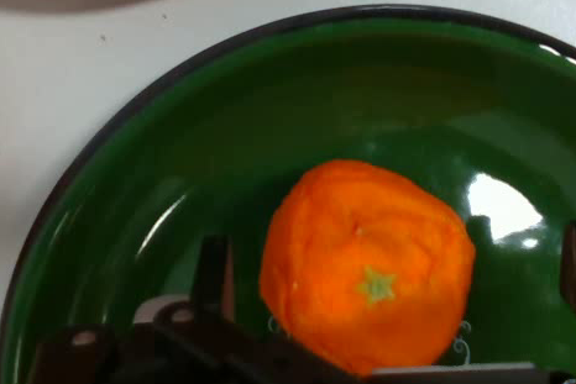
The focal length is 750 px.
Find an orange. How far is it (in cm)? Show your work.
Pixel: (367, 261)
Endpoints: (273, 215), (460, 322)
Size in the image = sqrt((460 - 273)**2 + (322 - 215)**2) = 215 px
True size ~ 5.6 cm
Distance = focal length * true size / size in the image = 750 * 5.6 / 215 = 19.5 cm
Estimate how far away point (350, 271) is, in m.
0.189
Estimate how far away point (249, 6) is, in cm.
24.4
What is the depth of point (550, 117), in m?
0.220
